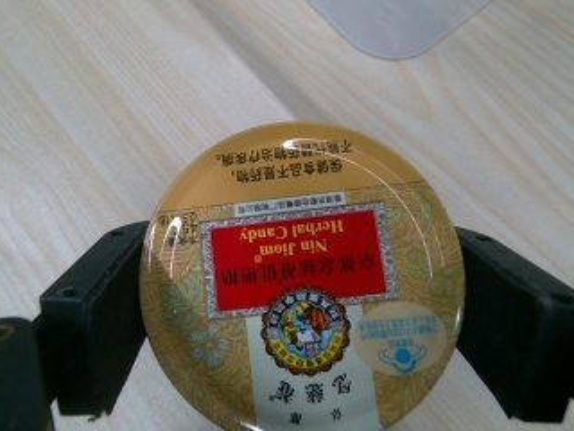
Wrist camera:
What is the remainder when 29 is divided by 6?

The remainder is 5.

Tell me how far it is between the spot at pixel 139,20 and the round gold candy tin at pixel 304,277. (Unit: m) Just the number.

0.170

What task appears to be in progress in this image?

A gripper appears to be grasping a round tin.

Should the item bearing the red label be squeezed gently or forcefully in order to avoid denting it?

Gently

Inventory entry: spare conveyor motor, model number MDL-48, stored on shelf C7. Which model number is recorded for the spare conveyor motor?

The recorded model number is MDL-48.

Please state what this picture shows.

The picture shows a round, gold-coloured tin of Nin Jiom Herbal Candy, seen upside down between two black gripper fingers above a pale wood-grain surface.

